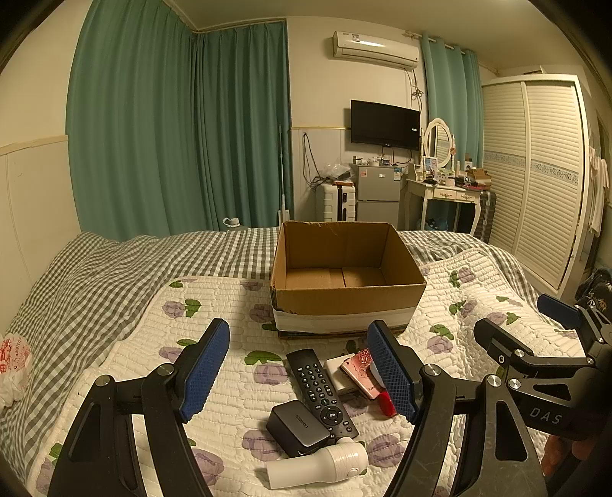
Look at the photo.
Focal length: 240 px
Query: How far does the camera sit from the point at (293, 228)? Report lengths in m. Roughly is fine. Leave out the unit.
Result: 0.43
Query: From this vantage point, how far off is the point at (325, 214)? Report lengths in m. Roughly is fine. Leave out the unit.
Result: 1.81
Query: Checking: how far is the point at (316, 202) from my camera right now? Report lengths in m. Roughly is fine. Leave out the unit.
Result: 2.02
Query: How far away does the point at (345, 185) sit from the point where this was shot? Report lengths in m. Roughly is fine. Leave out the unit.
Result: 1.72
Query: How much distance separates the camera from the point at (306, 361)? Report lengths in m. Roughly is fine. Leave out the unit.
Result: 0.30
